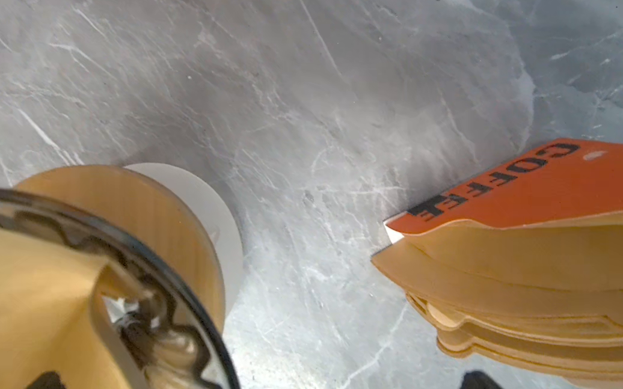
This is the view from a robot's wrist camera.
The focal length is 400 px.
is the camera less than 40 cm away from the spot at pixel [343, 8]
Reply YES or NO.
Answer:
YES
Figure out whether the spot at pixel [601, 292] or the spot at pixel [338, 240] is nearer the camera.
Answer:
the spot at pixel [601, 292]
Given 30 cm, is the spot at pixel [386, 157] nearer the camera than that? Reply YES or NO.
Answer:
YES
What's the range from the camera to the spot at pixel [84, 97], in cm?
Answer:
22.6 cm
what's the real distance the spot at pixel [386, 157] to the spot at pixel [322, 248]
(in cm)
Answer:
6.4 cm
